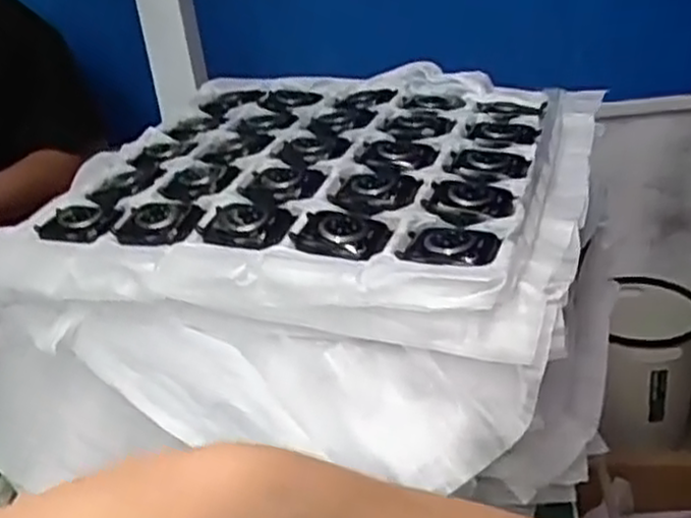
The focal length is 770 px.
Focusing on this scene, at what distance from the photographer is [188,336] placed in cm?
39.9

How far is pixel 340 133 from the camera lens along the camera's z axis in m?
0.48

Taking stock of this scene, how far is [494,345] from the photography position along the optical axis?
343 millimetres

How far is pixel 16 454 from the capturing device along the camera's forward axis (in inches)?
16.21

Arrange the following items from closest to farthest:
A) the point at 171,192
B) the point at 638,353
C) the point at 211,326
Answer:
the point at 211,326, the point at 171,192, the point at 638,353

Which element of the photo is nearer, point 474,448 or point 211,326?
point 474,448

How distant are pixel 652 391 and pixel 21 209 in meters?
0.91

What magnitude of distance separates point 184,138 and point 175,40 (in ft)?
0.54

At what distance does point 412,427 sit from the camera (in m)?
0.35

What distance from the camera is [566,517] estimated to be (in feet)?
1.34

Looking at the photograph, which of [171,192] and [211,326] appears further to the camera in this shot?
[171,192]

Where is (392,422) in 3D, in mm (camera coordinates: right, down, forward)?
(22, 75, 356)

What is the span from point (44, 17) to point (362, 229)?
0.91 meters

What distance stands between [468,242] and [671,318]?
826 millimetres

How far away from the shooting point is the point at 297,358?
38.1cm

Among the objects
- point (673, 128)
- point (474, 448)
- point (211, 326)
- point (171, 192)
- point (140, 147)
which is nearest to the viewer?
point (474, 448)

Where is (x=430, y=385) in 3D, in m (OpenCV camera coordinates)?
(0.039, 0.058, 0.357)

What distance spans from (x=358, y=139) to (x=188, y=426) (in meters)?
0.20

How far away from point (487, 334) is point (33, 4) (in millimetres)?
1039

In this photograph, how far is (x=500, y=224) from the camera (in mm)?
377

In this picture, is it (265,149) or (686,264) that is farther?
(686,264)

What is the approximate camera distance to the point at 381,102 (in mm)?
516

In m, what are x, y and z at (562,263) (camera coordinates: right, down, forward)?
(0.105, 0.002, 0.372)
